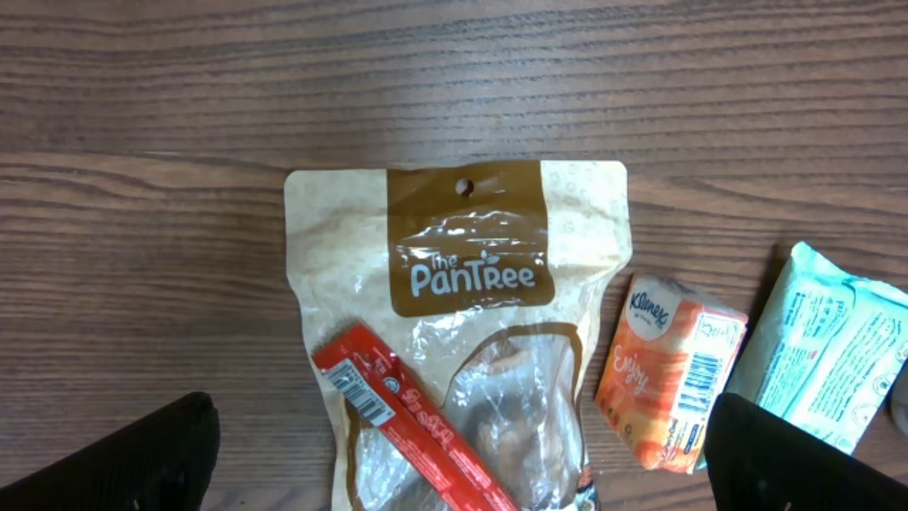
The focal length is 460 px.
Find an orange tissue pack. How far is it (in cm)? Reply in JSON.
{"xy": [667, 371], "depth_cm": 19.0}
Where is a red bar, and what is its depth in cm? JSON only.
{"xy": [419, 435], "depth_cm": 20.1}
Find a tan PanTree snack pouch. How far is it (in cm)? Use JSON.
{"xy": [468, 284], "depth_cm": 19.6}
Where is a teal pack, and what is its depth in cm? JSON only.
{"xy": [837, 348], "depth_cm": 22.7}
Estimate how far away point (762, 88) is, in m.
0.219
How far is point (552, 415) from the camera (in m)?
0.217
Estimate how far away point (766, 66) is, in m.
0.217
